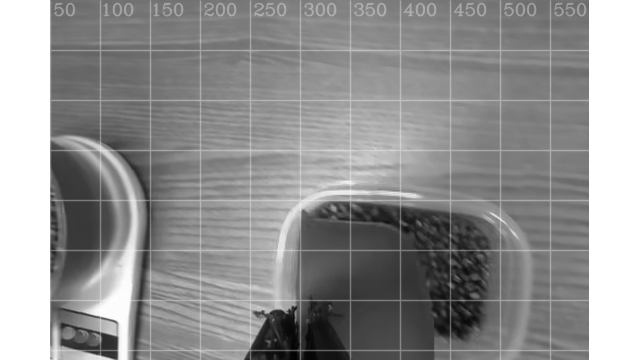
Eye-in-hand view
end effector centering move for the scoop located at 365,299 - 1.7 centimetres to the right / 0.2 centimetres up.
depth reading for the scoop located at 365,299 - 10.2 centimetres.
